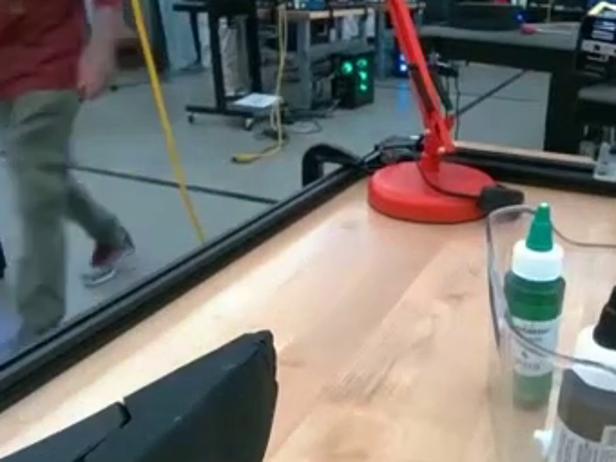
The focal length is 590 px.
Does the camera see the spot at 385,60 from a shorter distance than the spot at 591,136? No.
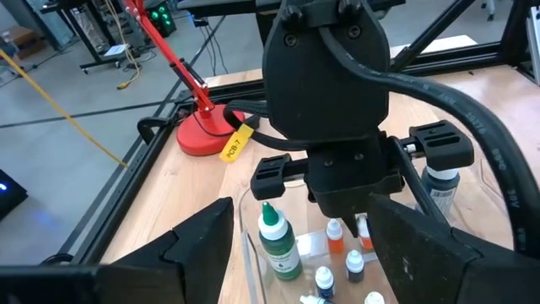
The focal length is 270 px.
Does the camera see the spot at 450,133 from a shorter distance than the spot at 210,149? Yes.
